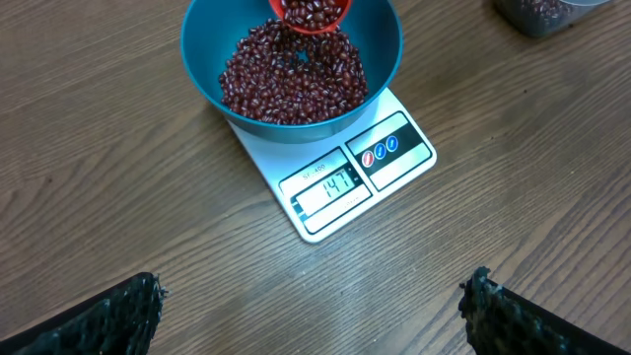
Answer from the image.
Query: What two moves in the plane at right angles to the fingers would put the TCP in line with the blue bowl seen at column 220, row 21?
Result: Left: 8.3 centimetres / up: 7.3 centimetres.
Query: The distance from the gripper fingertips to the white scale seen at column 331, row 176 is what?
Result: 20.0 centimetres.
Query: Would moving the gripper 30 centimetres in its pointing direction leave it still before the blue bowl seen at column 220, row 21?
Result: No.
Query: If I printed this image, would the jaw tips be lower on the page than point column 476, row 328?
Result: No.
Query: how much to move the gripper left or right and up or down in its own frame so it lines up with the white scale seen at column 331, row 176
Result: Right: 1.4 centimetres / down: 5.4 centimetres.
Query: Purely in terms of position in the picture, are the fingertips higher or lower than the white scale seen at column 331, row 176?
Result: Lower.
